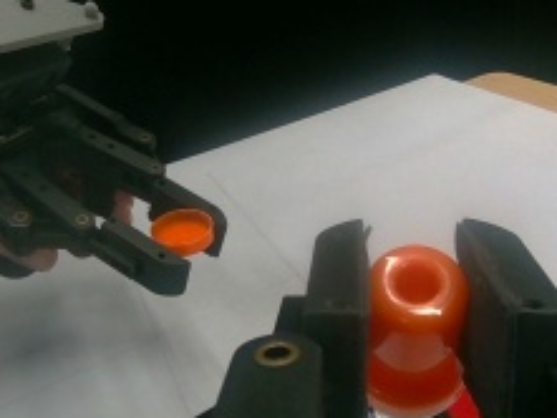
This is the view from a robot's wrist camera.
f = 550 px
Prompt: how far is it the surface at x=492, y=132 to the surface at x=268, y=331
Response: ~0.288 m.

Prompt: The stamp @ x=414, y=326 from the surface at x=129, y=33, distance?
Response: ~0.768 m.

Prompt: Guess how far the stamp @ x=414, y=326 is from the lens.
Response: ~0.078 m.

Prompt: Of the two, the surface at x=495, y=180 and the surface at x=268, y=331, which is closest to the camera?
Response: The surface at x=268, y=331.

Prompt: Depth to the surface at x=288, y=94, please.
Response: ~0.840 m.

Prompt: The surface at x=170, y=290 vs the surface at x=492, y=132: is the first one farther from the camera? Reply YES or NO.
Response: NO.

